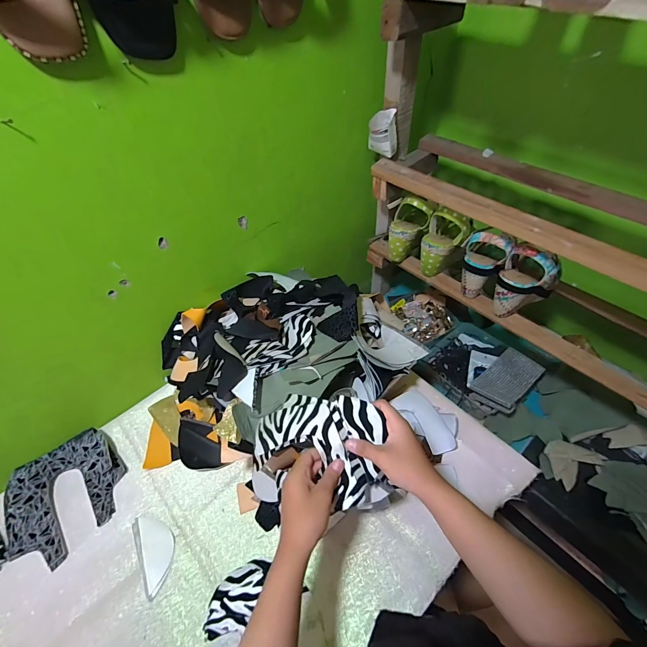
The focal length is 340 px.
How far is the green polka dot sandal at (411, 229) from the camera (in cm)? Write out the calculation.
Edges: (421, 197), (393, 262)
Actual size ≈ 15.6 cm
Size in the image = sqrt((421 - 393)^2 + (262 - 197)^2) = 71 px
Depth = focal length * actual size / size in the image = 340 * 15.6 / 71 = 74.7 cm
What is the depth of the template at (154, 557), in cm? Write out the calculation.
Edges: (139, 516), (155, 596)
Actual size ≈ 13.2 cm
Size in the image = sqrt((155 - 139)^2 + (596 - 516)^2) = 82 px
Depth = focal length * actual size / size in the image = 340 * 13.2 / 82 = 54.7 cm
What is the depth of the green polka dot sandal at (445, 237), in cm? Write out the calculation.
Edges: (457, 212), (425, 276)
Actual size ≈ 15.0 cm
Size in the image = sqrt((457 - 425)^2 + (276 - 212)^2) = 72 px
Depth = focal length * actual size / size in the image = 340 * 15.0 / 72 = 70.8 cm
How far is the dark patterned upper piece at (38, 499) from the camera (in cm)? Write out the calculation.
Edges: (0, 563), (119, 455)
Actual size ≈ 28.3 cm
Size in the image = sqrt((119 - 0)^2 + (563 - 455)^2) = 161 px
Depth = focal length * actual size / size in the image = 340 * 28.3 / 161 = 59.8 cm
